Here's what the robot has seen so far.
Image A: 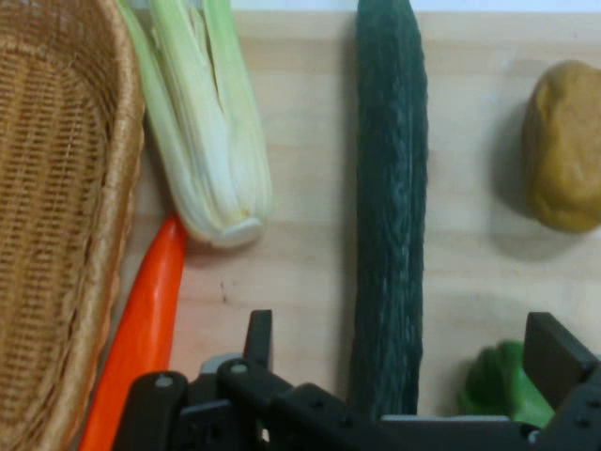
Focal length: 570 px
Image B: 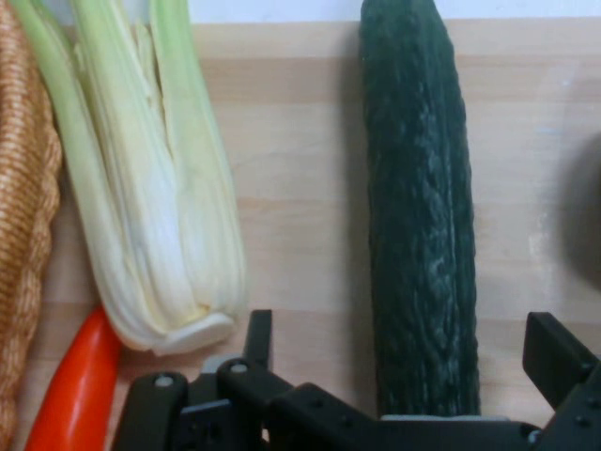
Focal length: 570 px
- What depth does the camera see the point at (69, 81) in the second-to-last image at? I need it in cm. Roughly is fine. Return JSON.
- {"value_cm": 37}
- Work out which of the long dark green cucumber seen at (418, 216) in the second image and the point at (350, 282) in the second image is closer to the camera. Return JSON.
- {"value": "long dark green cucumber seen at (418, 216) in the second image"}
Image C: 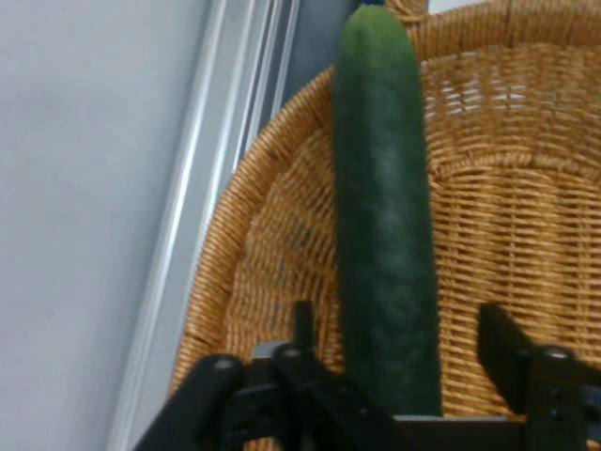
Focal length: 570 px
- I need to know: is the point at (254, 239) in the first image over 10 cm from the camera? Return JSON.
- {"value": true}
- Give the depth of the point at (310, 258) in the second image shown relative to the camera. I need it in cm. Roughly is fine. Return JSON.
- {"value_cm": 24}
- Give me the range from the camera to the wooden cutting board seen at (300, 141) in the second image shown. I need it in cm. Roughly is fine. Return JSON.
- {"value_cm": 25}
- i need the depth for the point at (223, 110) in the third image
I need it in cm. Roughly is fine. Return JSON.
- {"value_cm": 47}
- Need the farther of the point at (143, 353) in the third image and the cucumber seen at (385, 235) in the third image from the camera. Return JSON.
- {"value": "point at (143, 353) in the third image"}
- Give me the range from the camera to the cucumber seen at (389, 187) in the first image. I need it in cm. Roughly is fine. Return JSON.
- {"value_cm": 29}
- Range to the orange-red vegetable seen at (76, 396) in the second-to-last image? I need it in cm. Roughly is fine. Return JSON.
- {"value_cm": 21}
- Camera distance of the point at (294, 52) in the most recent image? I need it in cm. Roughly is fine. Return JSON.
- {"value_cm": 53}
